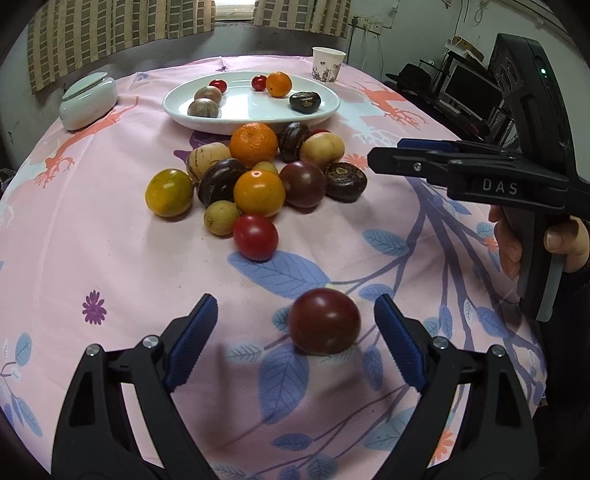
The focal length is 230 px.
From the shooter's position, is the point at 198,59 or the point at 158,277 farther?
the point at 198,59

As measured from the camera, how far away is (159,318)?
121mm

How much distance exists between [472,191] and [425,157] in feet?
0.133

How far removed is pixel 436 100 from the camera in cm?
93.3

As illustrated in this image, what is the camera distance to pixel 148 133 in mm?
238

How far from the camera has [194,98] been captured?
26.2cm

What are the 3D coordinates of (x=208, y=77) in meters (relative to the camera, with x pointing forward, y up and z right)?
(0.315, 0.281, -0.154)

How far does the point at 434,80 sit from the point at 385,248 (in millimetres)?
1653

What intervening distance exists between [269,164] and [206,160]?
5.5 centimetres

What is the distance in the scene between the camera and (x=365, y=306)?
14.8 cm

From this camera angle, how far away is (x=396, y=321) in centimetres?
8.9

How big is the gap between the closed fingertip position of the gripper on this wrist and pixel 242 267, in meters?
0.045

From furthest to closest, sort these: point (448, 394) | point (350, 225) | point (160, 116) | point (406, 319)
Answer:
point (160, 116)
point (350, 225)
point (406, 319)
point (448, 394)

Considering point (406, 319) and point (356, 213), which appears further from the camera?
point (356, 213)

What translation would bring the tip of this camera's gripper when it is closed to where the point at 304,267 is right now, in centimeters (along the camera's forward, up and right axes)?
(3.0, 1.1, 0.7)

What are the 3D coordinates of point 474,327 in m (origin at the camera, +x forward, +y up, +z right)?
(0.142, -0.083, 0.160)

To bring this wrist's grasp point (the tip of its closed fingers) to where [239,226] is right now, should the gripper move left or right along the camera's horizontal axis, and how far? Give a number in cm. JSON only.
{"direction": "left", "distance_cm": 3.6}

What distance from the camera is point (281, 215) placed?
187 millimetres

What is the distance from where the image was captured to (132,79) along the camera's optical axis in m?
0.371

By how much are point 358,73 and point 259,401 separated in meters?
0.737

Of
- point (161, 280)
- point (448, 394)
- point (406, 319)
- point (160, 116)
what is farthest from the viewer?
point (160, 116)

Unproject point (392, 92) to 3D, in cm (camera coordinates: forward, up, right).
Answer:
(45.0, 35.6, 24.5)

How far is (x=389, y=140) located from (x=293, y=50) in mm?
980

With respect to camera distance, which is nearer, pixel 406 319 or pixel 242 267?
pixel 406 319

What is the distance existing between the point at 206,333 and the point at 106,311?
0.092 metres

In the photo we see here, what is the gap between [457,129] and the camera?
0.889m

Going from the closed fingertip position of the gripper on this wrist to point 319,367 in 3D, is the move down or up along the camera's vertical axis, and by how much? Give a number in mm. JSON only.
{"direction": "down", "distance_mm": 45}
